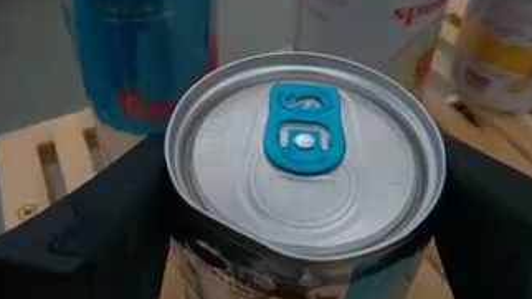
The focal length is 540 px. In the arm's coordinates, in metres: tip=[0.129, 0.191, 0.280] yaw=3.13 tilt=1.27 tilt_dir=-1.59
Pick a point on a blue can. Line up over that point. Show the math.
Blue can: at (298, 217)
Where the gripper would land: (308, 166)
Error right in the picture: about -0.004 m
Error up in the picture: about -0.023 m
Picture right, in the arm's axes = (cos(yaw), sin(yaw)) = (cos(3.13), sin(3.13)) = (-1.000, 0.012)
Picture up, in the arm's axes = (-sin(yaw), cos(yaw)) = (-0.012, -1.000)
Move = error right * picture right + error up * picture up = -0.004 * (-1.000, 0.012) + (-0.023) * (-0.012, -1.000) = (0.004, 0.023) m
Target = tip + move = (0.129, 0.191) + (0.004, 0.023) = (0.133, 0.214) m
Distance to move = sqrt(0.004^2 + 0.023^2) = 0.023 m
Lined up before moving (within 0.02 m)? 0.023 >= 0.02, so no
